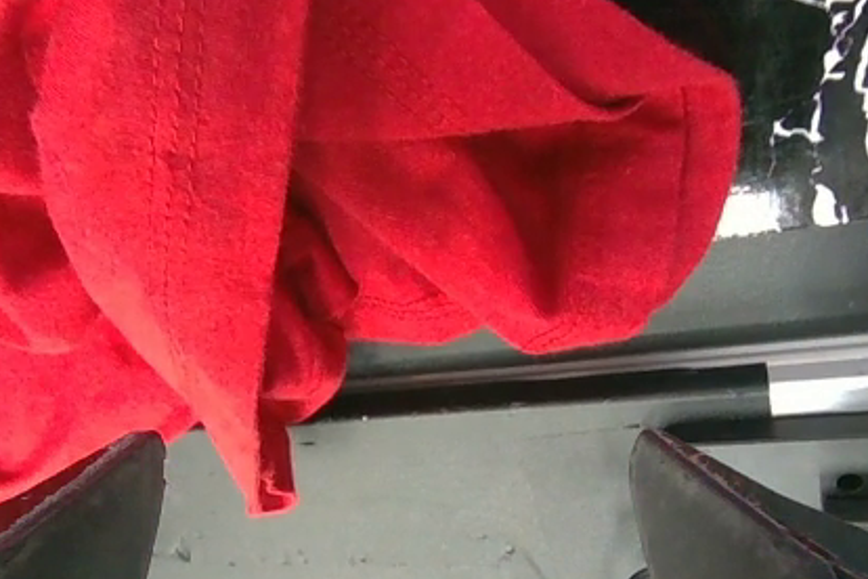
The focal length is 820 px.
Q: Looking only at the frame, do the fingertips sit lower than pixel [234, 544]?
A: no
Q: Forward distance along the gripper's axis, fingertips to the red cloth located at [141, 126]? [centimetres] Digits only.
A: 4.0
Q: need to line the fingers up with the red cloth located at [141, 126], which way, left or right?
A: left
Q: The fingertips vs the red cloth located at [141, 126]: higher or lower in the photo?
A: lower
